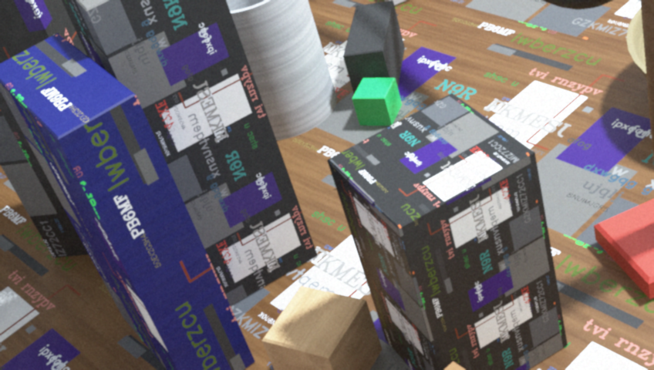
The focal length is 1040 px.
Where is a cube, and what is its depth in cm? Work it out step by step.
Position in the image: (377, 102)
Opposite edges: (376, 78), (376, 125)
Size in pixels = 125 - 78 = 47 px
Real size ≈ 3.2 cm
Depth = focal length · real size / size in pixels = 1040 · 3.2 / 47 = 70.8 cm
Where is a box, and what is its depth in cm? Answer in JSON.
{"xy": [374, 44], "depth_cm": 71.8}
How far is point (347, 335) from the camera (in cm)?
52.0
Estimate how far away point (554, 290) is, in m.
0.500
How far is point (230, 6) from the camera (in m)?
0.742
